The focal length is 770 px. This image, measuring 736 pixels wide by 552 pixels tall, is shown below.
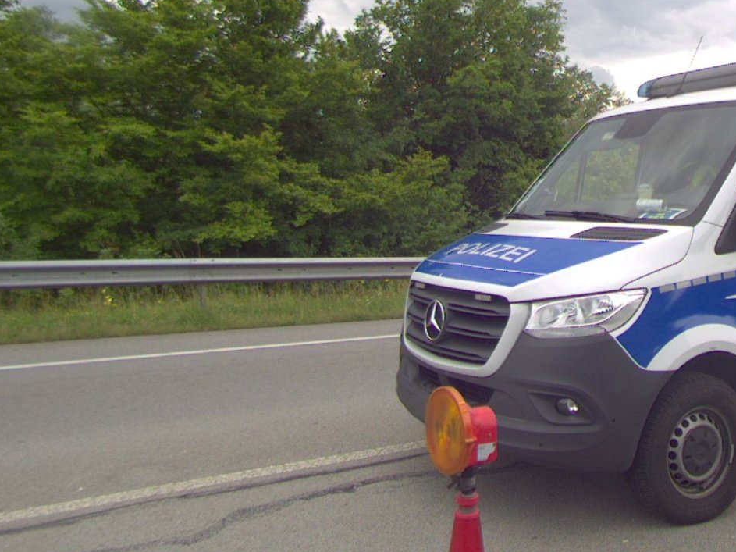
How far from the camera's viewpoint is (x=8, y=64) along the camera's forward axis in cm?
1594

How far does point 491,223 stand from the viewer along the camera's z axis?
14.1 ft

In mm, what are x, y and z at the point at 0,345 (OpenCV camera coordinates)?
(-3503, 624, 8412)

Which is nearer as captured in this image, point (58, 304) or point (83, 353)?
point (83, 353)

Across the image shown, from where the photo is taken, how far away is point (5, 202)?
1478 cm

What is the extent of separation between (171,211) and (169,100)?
2298 mm

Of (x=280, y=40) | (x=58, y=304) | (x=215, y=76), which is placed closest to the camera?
(x=58, y=304)

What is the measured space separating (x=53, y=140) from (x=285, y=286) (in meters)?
4.61

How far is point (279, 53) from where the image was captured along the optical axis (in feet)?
56.9

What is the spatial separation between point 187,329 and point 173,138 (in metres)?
7.73

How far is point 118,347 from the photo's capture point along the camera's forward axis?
328 inches

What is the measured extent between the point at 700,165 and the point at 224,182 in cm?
1107

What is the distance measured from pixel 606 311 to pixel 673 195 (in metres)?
2.48

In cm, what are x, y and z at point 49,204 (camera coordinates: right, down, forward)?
(-615, -140, 1663)

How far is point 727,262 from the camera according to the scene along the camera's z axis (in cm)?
338

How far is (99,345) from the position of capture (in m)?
8.47

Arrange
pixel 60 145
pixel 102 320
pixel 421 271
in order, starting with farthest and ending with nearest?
pixel 60 145 → pixel 102 320 → pixel 421 271

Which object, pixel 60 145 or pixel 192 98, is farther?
pixel 192 98

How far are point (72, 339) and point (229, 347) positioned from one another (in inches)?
66.8

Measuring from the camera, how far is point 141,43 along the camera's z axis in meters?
17.1

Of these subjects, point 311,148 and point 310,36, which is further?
point 311,148

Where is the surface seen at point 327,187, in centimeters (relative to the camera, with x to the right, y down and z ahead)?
(-80, -178, 1640)

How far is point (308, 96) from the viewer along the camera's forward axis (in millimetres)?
17365
